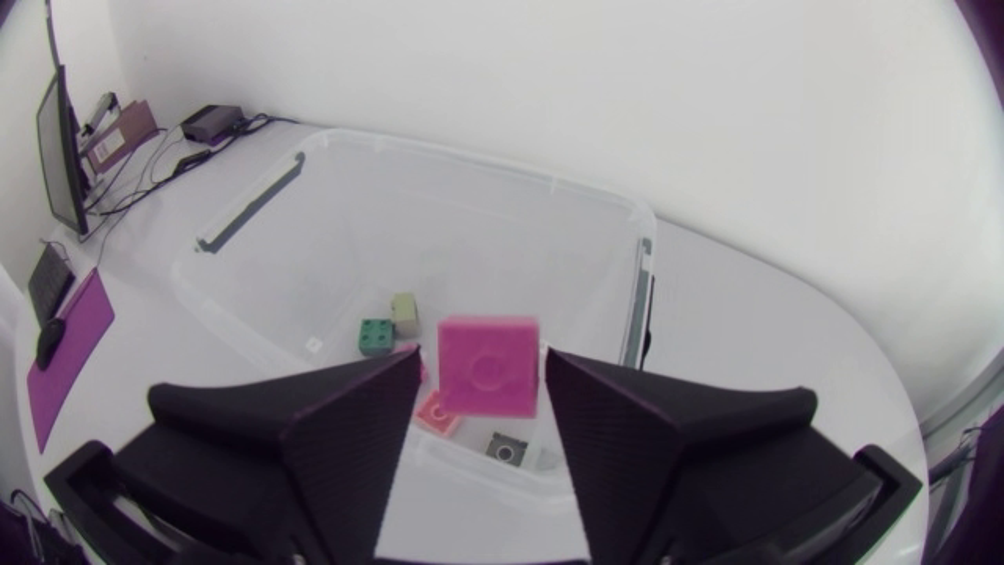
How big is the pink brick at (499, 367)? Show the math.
Physical span ≈ 3.5 cm
Endpoints: (438, 367), (538, 367)
Apparent span = 538 − 438 = 100 px
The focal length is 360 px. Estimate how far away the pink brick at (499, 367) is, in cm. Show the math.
Depth = focal length × physical span / apparent span = 360 × 3.5 / 100 = 12.6 cm
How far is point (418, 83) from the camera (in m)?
0.508
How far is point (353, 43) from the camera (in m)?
0.490
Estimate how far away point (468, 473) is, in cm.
11.4
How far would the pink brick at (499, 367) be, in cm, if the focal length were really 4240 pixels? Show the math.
Depth = focal length × physical span / apparent span = 4240 × 3.5 / 100 = 148.4 cm
